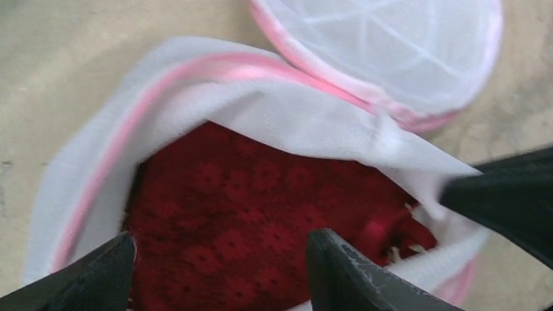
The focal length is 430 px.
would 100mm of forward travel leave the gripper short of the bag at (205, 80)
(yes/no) no
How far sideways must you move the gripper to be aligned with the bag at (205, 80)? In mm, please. left: 9
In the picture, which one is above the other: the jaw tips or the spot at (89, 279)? the jaw tips
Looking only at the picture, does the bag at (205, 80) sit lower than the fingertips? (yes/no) no
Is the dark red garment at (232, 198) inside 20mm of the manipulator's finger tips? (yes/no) no
